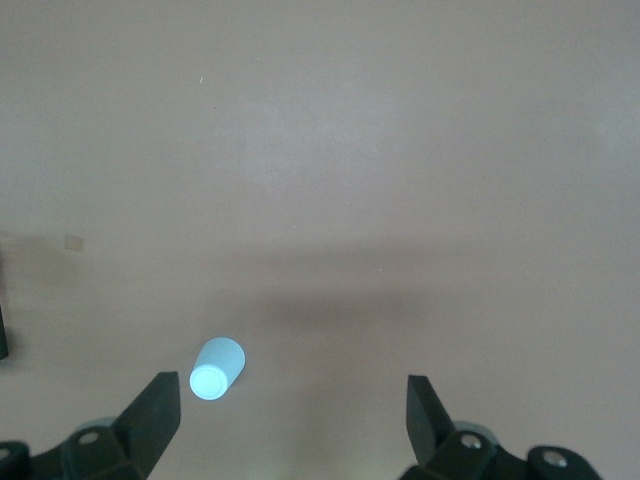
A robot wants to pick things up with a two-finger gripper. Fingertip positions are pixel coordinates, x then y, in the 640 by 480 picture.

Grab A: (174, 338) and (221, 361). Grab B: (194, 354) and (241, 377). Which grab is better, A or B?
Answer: B

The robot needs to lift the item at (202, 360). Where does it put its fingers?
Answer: [[192, 357], [240, 381]]

